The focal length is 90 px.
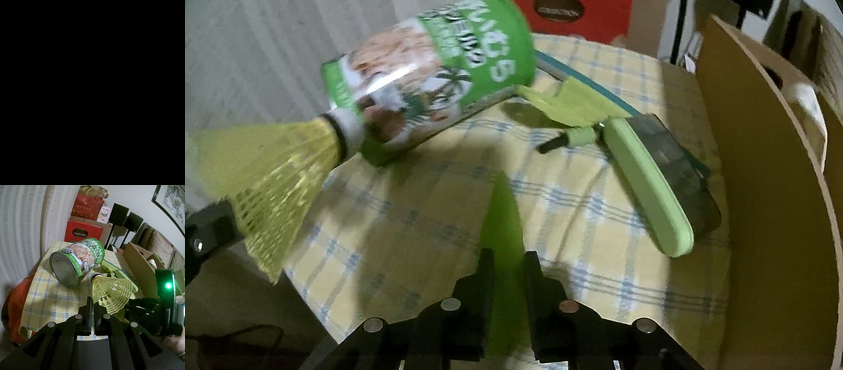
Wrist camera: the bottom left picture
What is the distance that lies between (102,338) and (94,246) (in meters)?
0.235

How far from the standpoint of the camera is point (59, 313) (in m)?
0.174

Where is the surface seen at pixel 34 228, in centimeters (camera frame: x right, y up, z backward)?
(-23.1, 20.1, -25.9)

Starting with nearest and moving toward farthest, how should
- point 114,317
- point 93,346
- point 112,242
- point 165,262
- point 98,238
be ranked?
point 114,317 < point 93,346 < point 98,238 < point 165,262 < point 112,242

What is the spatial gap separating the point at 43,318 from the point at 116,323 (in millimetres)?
161

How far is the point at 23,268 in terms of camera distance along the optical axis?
1.092 feet

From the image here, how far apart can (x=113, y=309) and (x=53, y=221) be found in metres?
0.389

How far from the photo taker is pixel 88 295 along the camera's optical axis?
229mm

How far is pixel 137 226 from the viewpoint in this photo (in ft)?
2.619

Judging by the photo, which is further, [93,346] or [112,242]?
[112,242]

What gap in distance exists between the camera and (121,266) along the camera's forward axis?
0.385 meters

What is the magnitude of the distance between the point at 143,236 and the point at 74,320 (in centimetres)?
131.9

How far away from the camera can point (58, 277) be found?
0.763ft

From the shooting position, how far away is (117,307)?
0.468ft

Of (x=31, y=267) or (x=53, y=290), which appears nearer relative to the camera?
(x=53, y=290)

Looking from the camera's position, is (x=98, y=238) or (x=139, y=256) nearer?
(x=139, y=256)

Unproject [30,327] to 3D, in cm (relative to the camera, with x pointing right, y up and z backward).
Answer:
(-13.0, -10.6, -12.9)

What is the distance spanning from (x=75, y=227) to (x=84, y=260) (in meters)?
0.500

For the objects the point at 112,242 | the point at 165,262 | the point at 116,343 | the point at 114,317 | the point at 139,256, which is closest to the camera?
the point at 116,343

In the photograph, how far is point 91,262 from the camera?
0.223 m

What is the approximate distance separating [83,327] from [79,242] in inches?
8.17

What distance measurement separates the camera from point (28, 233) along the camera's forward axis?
0.252 m

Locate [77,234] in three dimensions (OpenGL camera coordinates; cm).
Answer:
(-11.3, 32.3, -60.5)
